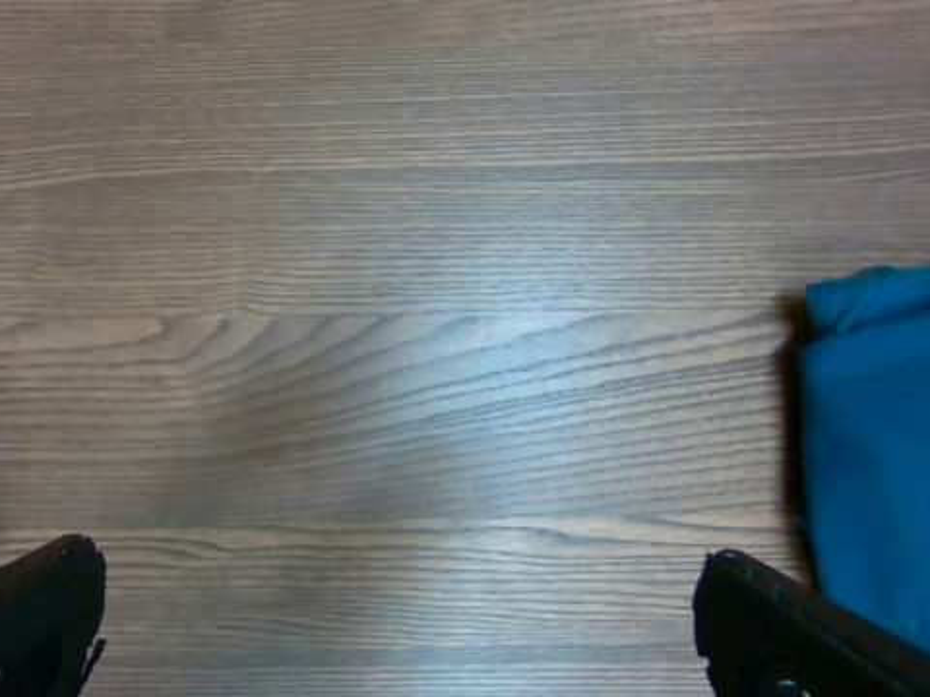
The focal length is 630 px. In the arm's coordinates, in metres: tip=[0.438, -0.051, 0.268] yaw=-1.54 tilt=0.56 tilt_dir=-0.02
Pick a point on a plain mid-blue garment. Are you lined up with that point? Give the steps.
Plain mid-blue garment: pixel (913, 357)
Spot straight below the gripper: (390, 455)
Error right in the picture ~ 0.292 m
Error up in the picture ~ 0.057 m
Picture right, in the arm's axes = (cos(yaw), sin(yaw)) = (cos(-1.54), sin(-1.54)) = (0.031, -1.000)
Picture up, in the arm's axes = (-sin(yaw), cos(yaw)) = (1.000, 0.031)
Move = error right * picture right + error up * picture up = 0.292 * (0.031, -1.000) + 0.057 * (1.000, 0.031) = (0.066, -0.290) m
Target = tip + move = (0.438, -0.051) + (0.066, -0.290) = (0.504, -0.341) m
Distance to move = sqrt(0.066**2 + (-0.290)**2) = 0.297 m
Lined up (within 0.02 m)? 0.297 >= 0.02, so no
